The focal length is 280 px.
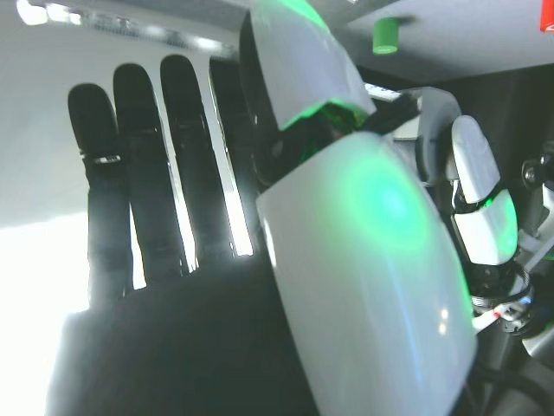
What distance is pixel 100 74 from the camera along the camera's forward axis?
299 millimetres

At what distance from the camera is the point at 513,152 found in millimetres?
558

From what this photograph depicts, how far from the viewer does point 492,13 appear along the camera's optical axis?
0.321 m

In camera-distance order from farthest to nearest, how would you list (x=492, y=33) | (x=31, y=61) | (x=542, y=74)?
(x=542, y=74) > (x=492, y=33) > (x=31, y=61)

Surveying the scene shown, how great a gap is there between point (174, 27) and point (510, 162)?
0.673m

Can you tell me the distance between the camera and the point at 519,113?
54.3 cm

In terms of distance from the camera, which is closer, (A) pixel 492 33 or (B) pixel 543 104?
(A) pixel 492 33

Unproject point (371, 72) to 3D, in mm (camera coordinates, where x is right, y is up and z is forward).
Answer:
(194, 315, 568)

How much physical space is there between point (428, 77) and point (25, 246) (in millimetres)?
781

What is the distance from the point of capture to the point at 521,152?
552 millimetres

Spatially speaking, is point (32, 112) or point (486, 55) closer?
point (32, 112)

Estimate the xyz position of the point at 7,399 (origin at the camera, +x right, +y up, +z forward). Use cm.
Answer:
(-34.5, -22.4, 32.2)

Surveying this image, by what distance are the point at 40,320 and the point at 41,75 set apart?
279 millimetres

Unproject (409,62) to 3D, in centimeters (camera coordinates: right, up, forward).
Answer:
(24.9, 30.7, 51.4)

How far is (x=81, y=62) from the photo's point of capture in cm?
28.7

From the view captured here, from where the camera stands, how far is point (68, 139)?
296 mm

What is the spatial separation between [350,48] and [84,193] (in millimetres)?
452

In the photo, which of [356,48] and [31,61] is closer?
[31,61]

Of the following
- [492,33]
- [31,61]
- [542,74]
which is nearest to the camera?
[31,61]

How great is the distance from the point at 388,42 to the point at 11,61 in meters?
0.429

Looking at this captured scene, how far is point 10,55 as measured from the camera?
0.253 meters

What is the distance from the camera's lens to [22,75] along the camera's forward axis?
0.262 metres

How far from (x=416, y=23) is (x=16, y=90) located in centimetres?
48.3
